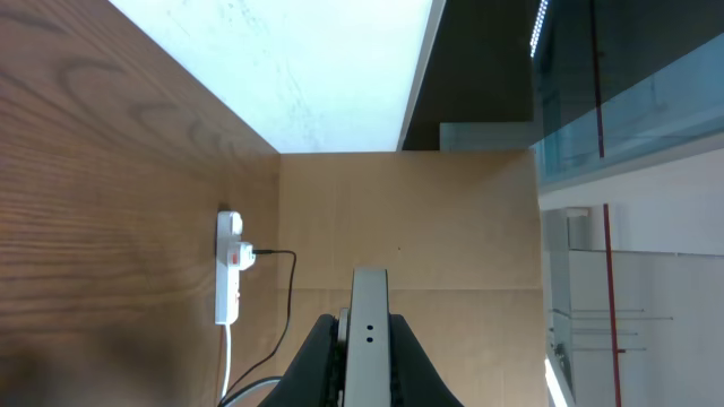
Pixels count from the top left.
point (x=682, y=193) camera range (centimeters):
222
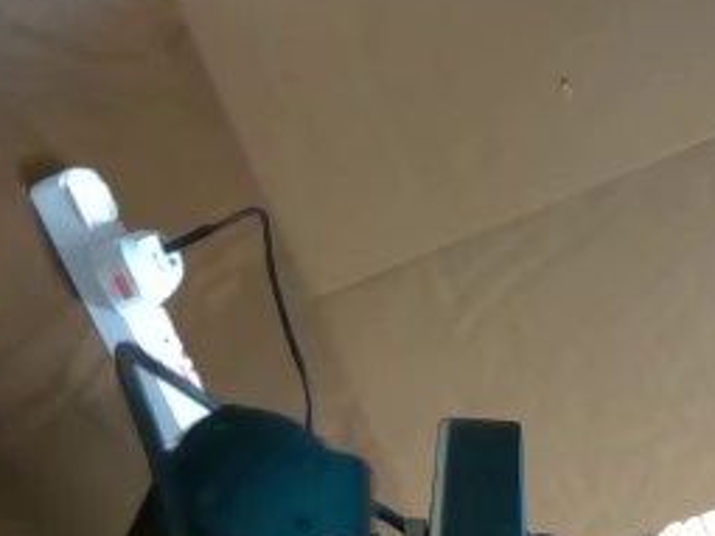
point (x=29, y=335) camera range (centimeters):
59
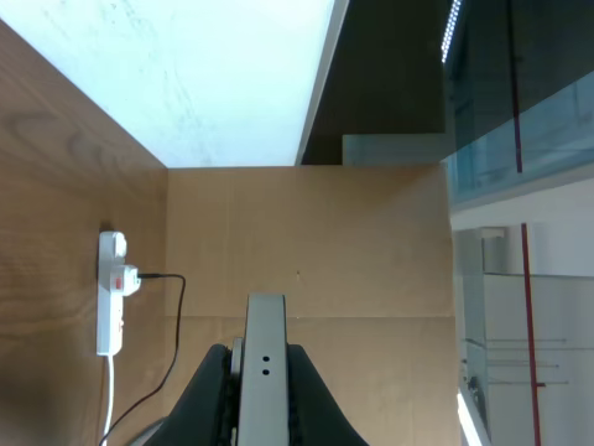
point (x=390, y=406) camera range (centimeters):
105
